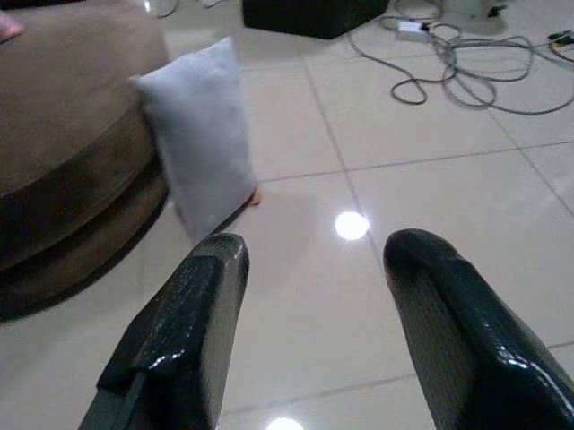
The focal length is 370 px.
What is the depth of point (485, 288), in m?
0.069
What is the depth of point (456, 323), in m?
0.064
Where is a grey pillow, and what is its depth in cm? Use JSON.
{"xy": [192, 96], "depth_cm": 70.6}
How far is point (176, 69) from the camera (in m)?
0.703
